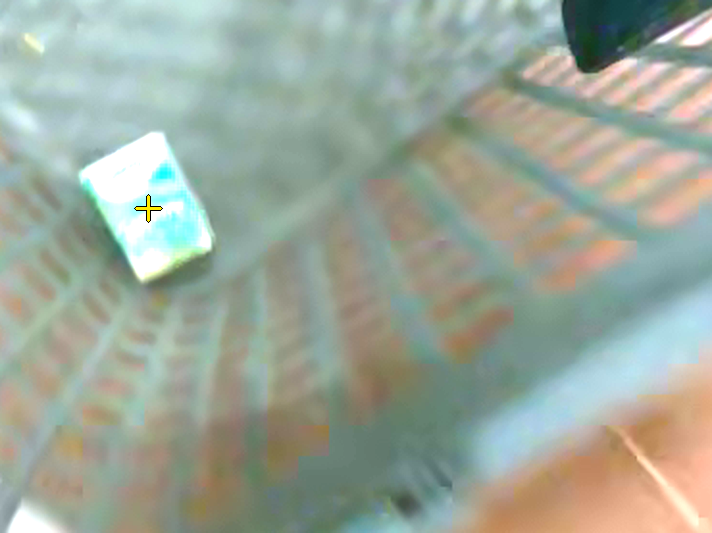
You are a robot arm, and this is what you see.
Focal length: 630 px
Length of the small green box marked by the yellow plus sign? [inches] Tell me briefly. 3 inches end to end.
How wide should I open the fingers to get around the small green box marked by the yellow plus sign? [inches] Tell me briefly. Best guess: 2 inches.
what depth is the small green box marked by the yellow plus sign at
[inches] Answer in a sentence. The depth is 14 inches.
